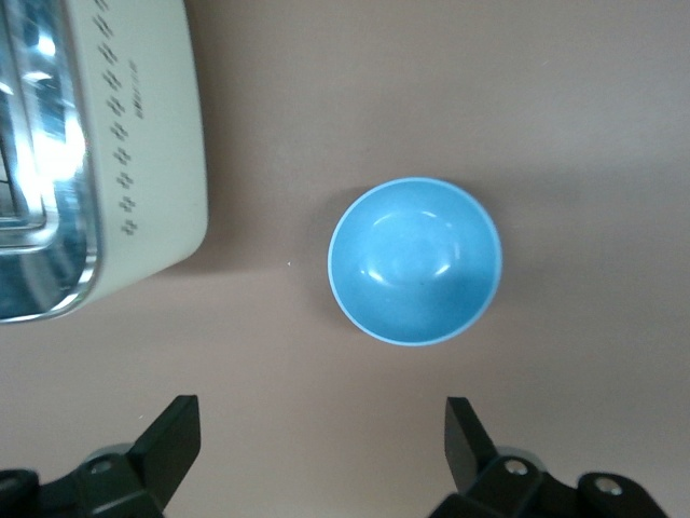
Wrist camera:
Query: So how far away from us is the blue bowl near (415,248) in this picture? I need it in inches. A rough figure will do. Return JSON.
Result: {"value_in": 14}
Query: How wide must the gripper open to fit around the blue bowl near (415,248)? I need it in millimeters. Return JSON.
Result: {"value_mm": 137}
